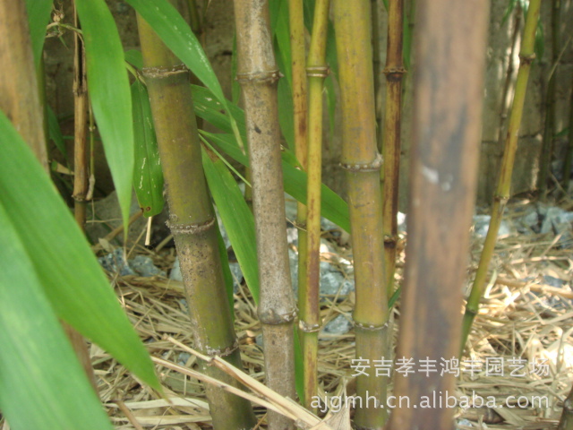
How far is it from the bamboo node ring at <191, 227> over to point <252, 129>? No need to be exact.
~4in.
Please tell me the depth of the green bamboo leaf at <235, 219> as seen from the camera. No need to be exact.
~25in.
distance the green bamboo leaf at <235, 219> and point <436, 269>
No need to be exact.
~9in.
Need the camera-distance difference: point <252, 129> minus point <31, 288>. No need to be exact.
~4in.
Measure how far point <31, 288> and point <268, 281> are from each other. No need to be exact.
~7in.
From the camera's point of view, is point <436, 269> or point <268, 281> farther away?
Point <268, 281>.
